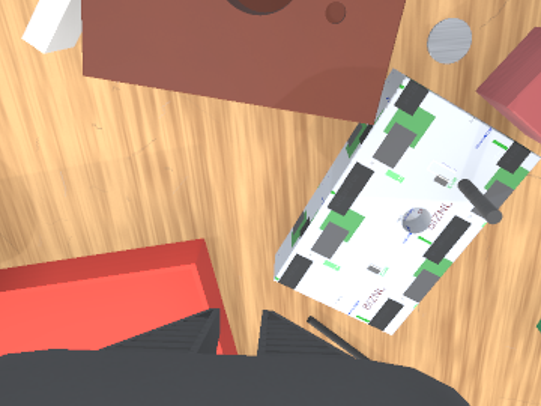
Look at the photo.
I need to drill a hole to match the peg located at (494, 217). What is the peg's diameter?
~0.7 centimeters
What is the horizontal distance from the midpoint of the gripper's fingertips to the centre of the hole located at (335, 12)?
~9.3 centimeters
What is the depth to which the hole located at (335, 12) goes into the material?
~0.4 centimeters
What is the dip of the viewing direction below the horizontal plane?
~65°
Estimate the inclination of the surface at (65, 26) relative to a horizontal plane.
~89°
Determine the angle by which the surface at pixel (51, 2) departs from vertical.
~90°
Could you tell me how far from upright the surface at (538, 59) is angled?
~0°
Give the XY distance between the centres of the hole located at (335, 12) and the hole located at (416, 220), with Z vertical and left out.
~11.3 centimeters
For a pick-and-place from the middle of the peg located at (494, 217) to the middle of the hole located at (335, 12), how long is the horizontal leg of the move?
~10.8 centimeters
